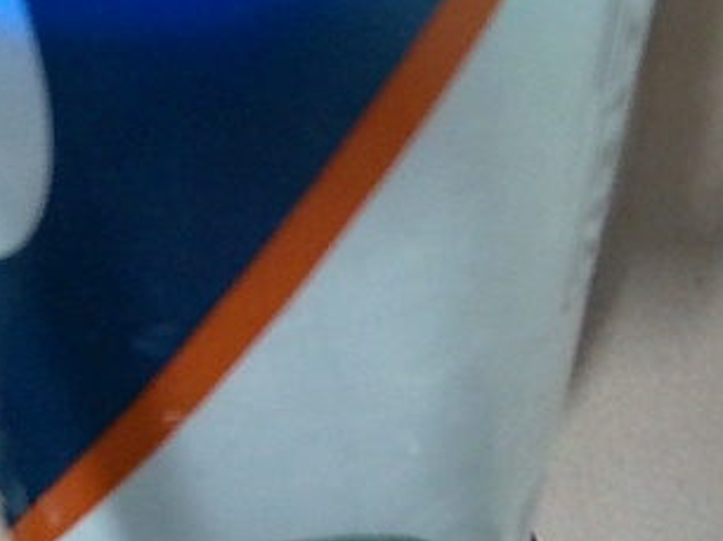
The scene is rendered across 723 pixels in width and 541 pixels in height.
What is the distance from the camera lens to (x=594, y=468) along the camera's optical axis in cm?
17.6

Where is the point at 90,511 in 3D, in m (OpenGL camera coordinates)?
(-0.022, -0.020, -0.074)

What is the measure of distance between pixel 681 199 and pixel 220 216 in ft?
0.324

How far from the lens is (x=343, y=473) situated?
70mm

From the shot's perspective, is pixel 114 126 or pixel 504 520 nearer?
pixel 114 126

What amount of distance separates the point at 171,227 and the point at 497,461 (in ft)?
0.127

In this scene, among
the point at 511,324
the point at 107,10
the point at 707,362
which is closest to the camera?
the point at 107,10

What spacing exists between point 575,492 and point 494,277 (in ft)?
0.431

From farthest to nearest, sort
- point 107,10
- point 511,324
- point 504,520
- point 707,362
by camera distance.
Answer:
1. point 707,362
2. point 504,520
3. point 511,324
4. point 107,10

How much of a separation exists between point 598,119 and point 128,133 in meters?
0.032

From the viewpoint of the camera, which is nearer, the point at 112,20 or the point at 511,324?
the point at 112,20

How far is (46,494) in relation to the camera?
0.076 metres

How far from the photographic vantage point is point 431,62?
1.94 inches

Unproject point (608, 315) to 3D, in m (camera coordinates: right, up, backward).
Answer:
(0.040, -0.007, -0.150)

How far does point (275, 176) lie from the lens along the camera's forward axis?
52 millimetres

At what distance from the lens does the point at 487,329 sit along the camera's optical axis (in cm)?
6.5

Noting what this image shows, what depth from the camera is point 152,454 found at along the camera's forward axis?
0.221ft

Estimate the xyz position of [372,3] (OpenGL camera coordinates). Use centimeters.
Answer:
(0.1, 1.4, -4.6)

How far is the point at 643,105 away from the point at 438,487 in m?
0.073

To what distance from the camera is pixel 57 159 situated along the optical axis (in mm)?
51

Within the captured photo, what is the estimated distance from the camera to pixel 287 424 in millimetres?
65

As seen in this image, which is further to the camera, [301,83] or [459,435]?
[459,435]
